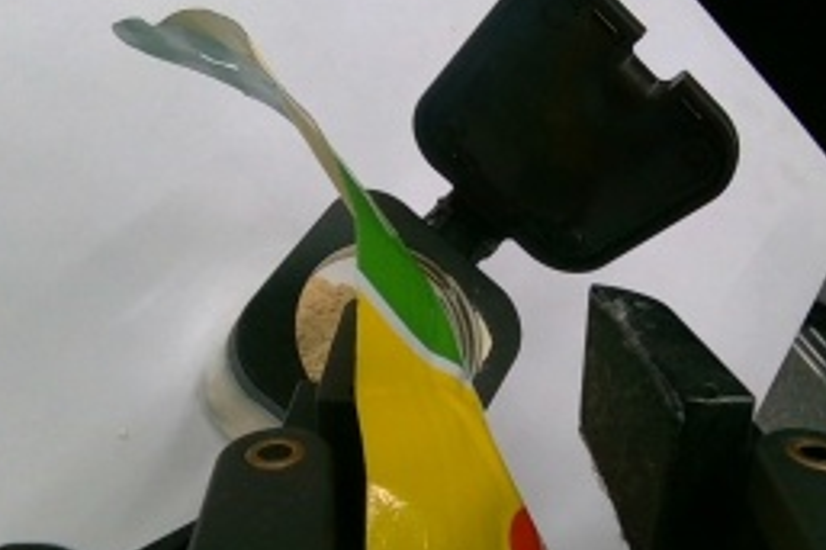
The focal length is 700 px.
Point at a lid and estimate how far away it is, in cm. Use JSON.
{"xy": [576, 110], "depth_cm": 17.8}
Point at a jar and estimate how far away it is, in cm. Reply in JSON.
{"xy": [271, 310], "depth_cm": 19.2}
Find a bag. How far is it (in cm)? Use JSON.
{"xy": [441, 513], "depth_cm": 8.0}
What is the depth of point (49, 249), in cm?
24.5
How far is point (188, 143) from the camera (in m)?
0.276
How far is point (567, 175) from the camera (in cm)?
19.2
